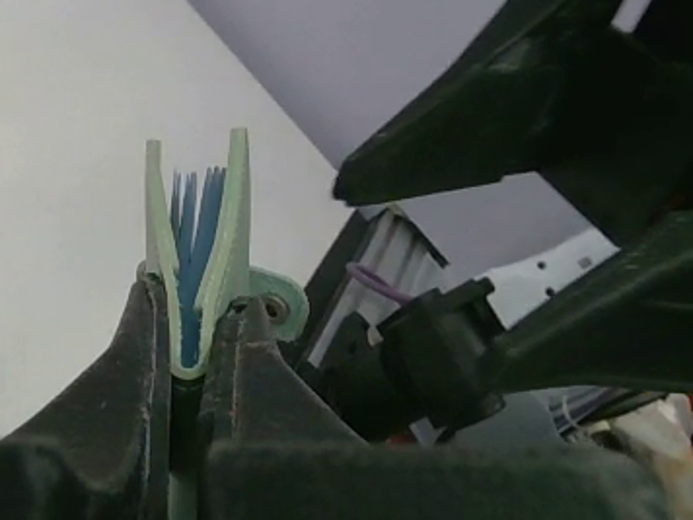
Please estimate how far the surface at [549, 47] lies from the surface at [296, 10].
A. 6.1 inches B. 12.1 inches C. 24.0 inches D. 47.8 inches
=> C
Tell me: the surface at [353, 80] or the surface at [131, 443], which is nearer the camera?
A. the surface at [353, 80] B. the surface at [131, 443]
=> B
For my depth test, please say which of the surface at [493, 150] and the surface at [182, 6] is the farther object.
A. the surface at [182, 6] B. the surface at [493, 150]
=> A
